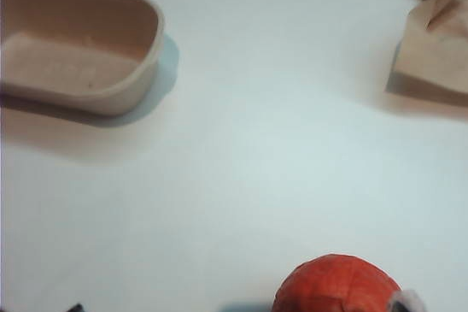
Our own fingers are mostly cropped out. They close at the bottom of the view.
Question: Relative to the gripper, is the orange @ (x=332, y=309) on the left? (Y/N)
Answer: N

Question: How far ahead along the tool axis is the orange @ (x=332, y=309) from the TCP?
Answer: 2.2 in

